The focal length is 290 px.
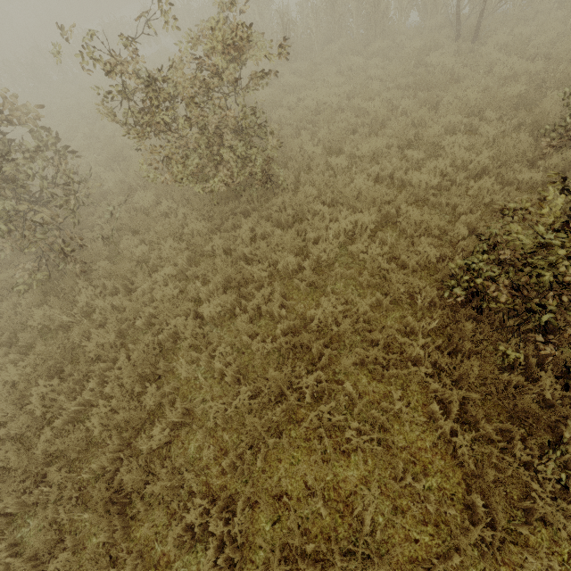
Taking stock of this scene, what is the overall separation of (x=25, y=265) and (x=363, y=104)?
9776 millimetres

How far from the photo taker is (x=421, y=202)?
655 centimetres

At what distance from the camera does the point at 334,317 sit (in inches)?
202

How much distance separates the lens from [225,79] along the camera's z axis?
15.9ft

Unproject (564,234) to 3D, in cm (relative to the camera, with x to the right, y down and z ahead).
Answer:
(290, -53, 297)

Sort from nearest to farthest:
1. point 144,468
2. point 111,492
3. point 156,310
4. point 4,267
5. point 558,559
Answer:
point 558,559 < point 111,492 < point 144,468 < point 156,310 < point 4,267

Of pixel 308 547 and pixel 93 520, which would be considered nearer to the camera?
pixel 308 547

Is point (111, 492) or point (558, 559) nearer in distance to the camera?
point (558, 559)

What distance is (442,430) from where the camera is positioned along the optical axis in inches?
149

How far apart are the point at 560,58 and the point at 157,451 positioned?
13.4m

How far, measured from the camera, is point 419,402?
4.31m

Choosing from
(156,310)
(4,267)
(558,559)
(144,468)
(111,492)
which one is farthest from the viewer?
(4,267)

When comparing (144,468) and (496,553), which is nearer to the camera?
(496,553)

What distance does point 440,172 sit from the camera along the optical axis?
6988mm

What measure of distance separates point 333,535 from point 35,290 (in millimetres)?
7345

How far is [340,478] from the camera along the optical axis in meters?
3.98

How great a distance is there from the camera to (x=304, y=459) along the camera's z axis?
13.7 feet

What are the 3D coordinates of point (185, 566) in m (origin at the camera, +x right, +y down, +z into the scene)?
(-1.33, 3.71, 3.77)

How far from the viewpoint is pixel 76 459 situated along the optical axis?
4816 millimetres

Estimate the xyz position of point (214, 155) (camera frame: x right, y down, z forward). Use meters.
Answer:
(-1.52, -2.78, 6.12)

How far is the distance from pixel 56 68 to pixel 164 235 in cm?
1928

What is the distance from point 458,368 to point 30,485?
6.74 m
